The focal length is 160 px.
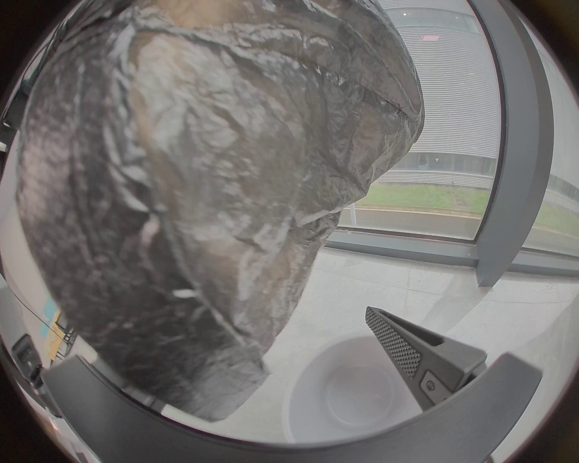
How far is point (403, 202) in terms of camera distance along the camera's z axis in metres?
0.472

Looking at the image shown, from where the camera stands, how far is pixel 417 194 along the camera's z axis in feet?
1.407
